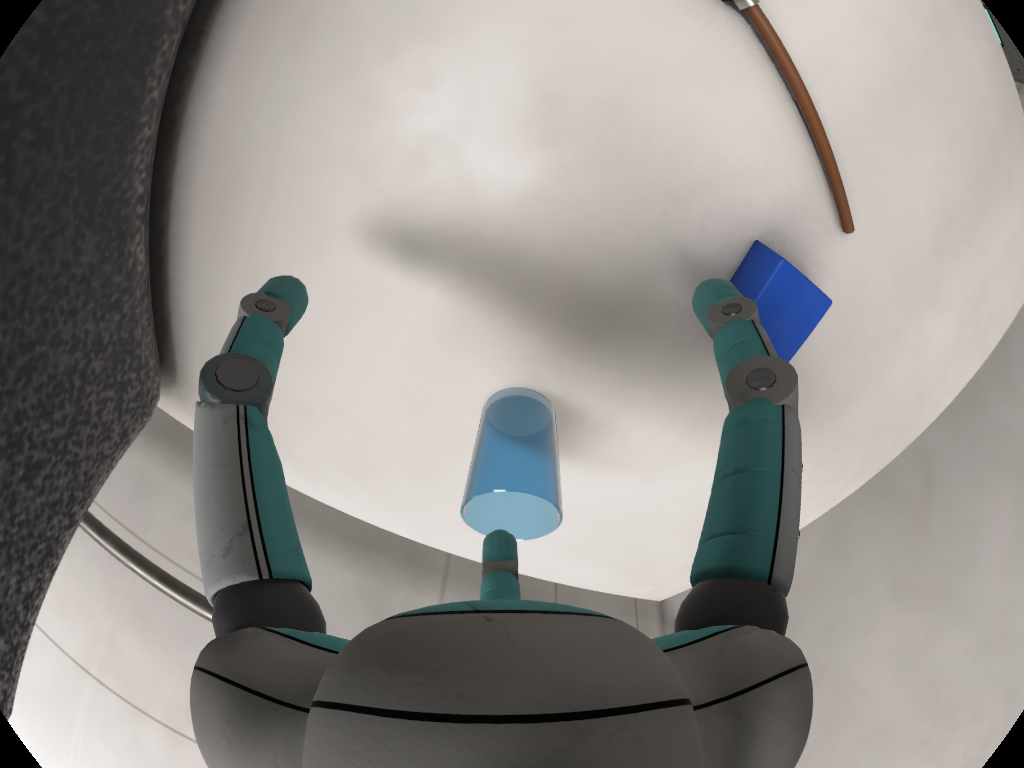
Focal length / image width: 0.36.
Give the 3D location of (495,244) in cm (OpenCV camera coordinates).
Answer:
(-1.0, -8.3, 20.6)

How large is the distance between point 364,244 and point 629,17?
0.680 feet

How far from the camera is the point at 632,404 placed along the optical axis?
10.94 inches

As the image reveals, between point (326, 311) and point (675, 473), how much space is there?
34.2cm

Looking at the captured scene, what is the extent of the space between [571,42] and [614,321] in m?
0.174

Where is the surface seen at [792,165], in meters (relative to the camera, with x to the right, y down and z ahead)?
(0.172, -0.134, 0.149)

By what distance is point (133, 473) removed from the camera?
0.720m

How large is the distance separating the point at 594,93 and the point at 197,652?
1354 millimetres

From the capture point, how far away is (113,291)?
0.485ft

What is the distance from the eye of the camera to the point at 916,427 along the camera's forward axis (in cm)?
27.5

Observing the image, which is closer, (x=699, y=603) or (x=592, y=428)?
(x=699, y=603)

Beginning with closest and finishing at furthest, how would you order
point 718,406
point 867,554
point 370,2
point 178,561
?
point 370,2 < point 718,406 < point 178,561 < point 867,554

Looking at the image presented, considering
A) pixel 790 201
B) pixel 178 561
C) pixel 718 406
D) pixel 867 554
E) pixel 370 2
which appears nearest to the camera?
pixel 370 2

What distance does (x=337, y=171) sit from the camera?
17.7 centimetres

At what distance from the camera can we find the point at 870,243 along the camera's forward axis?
0.165 metres

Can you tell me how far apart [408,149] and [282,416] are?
28.1 cm

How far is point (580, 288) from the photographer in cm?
22.1

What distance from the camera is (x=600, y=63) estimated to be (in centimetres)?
13.4

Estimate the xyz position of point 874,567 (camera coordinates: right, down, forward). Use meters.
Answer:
(1.326, 0.671, 0.737)

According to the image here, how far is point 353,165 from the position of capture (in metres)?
0.175

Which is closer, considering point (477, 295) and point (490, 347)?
point (477, 295)

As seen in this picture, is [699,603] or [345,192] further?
[345,192]

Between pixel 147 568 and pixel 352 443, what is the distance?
0.811 m
